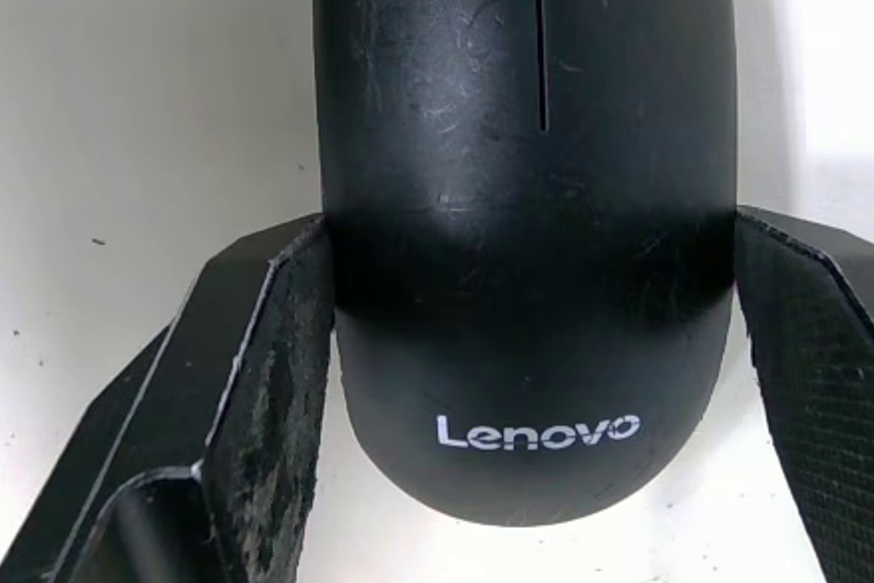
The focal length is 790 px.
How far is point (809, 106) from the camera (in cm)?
12.6
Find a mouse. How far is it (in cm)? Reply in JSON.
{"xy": [524, 20], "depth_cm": 9.4}
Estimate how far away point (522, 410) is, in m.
0.094
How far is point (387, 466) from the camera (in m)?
0.107
